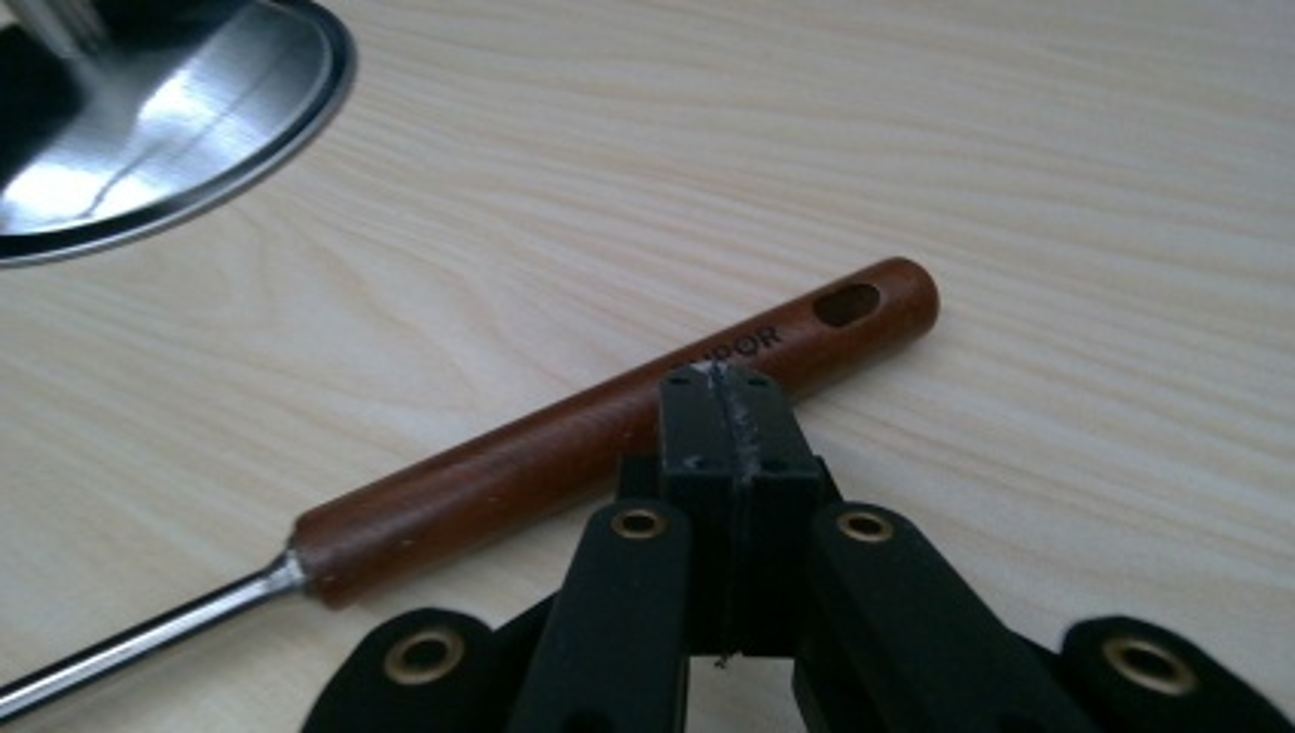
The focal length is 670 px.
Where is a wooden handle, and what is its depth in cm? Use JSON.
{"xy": [536, 465], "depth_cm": 11.5}
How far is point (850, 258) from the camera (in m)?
0.158
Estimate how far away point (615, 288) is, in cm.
15.6
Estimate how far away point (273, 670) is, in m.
0.110
